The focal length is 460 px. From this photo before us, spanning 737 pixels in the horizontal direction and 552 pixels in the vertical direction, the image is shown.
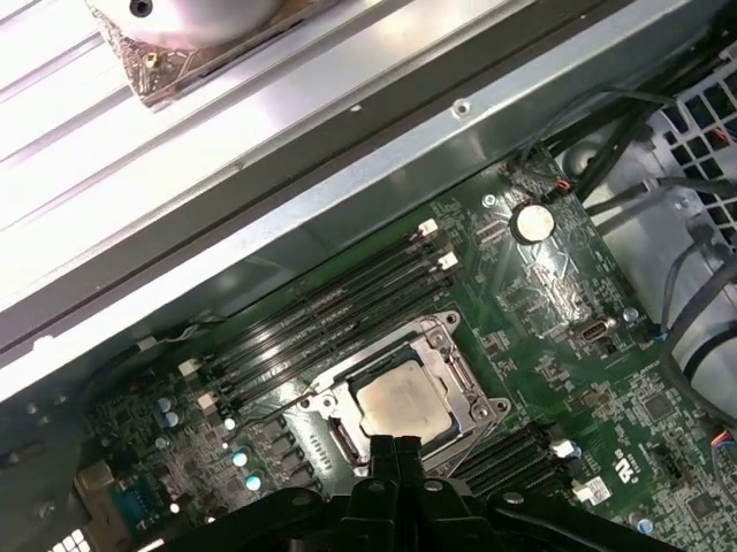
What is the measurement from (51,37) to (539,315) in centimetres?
35.0

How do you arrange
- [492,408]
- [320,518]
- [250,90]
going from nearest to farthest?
1. [320,518]
2. [492,408]
3. [250,90]

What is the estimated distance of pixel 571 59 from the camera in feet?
0.355

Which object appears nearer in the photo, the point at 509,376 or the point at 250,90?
the point at 509,376

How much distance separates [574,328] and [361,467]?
0.140 meters

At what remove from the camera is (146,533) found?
24.6cm

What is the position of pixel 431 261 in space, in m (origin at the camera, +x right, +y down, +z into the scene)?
(0.036, -0.011, 0.251)

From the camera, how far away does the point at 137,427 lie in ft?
0.844

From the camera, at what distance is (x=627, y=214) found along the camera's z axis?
0.269 m

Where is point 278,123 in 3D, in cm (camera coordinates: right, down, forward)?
(-5.5, -9.9, 28.7)

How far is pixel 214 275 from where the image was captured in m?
0.110

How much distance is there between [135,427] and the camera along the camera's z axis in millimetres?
257

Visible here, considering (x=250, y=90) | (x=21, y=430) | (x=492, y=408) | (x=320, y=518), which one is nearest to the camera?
(x=320, y=518)

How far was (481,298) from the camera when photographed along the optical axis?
0.836 feet

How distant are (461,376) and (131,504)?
7.59 inches

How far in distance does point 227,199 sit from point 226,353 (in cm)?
16.4

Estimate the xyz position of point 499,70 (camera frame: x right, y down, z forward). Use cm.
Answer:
(3.2, -5.0, 10.8)

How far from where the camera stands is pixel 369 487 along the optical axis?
0.366ft

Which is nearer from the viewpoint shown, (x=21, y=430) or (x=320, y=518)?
(x=320, y=518)

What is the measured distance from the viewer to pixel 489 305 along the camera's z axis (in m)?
0.255

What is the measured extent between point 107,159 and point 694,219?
1.181ft

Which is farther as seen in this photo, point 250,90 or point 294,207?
point 250,90

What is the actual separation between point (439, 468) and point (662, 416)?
127 millimetres
